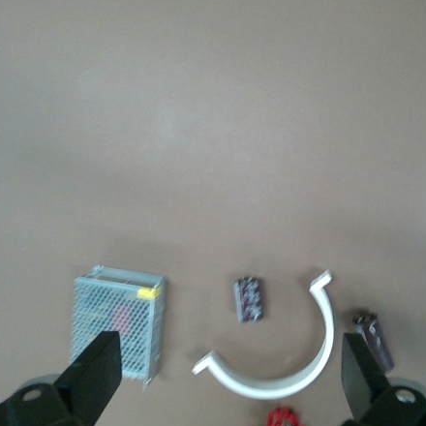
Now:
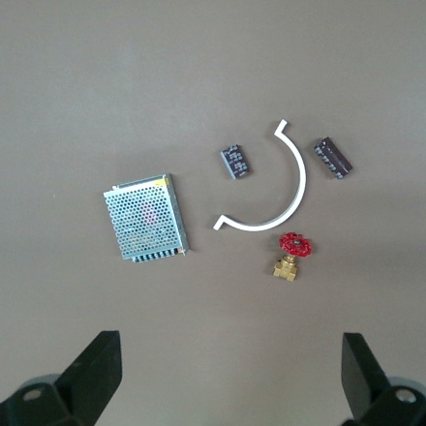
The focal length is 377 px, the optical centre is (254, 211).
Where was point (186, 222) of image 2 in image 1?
[165, 341]
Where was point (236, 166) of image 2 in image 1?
[249, 309]
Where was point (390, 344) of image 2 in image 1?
out of view
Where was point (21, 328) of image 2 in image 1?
out of view
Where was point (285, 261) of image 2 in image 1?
out of view
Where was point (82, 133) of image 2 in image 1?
[83, 191]
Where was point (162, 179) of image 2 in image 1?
[152, 289]
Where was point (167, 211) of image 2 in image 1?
[144, 327]
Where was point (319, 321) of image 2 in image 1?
out of view
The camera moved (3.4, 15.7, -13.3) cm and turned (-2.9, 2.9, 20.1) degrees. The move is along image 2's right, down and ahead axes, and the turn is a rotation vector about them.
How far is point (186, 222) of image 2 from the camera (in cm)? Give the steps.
In image 1: (165, 341)
Lens distortion: small
Without the rotation = (165, 341) rotated by (2.9, -2.9, -20.1) degrees = (193, 347)
Shift in y = 347 - 222 = 125 px
Pixels from centre = 347 - 211 = 136 px
Depth = (focal length * move down - pixels from centre * move ahead) / shift = (377 * 15.7 - 136 * (-13.3)) / 125 = (5918.9 - (-1808.8)) / 125 = 7727.7 / 125 = 61.8 cm
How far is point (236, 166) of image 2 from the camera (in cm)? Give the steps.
In image 1: (249, 309)
Lens distortion: small
Without the rotation = (249, 309) rotated by (2.9, -2.9, -20.1) degrees = (261, 288)
Shift in y = 288 - 166 = 122 px
Pixels from centre = 288 - 211 = 77 px
Depth = (focal length * move down - pixels from centre * move ahead) / shift = (377 * 15.7 - 77 * (-13.3)) / 122 = (5918.9 - (-1024.1)) / 122 = 6943 / 122 = 56.9 cm
